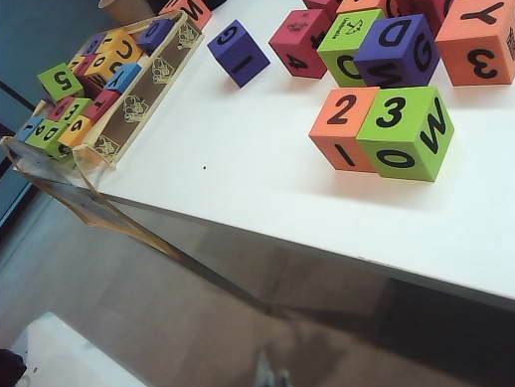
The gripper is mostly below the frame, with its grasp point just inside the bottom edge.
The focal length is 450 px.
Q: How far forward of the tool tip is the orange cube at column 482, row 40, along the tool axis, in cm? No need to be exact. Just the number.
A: 29
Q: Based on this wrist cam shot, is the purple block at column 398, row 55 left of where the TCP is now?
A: no
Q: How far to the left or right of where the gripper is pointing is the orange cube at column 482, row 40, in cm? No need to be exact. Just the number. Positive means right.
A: 13
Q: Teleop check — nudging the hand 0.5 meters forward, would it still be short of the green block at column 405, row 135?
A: no
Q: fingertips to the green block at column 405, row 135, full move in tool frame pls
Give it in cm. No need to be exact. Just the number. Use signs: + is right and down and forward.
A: 7, 4, 24
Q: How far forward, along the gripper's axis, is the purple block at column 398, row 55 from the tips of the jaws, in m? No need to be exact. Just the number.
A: 0.32
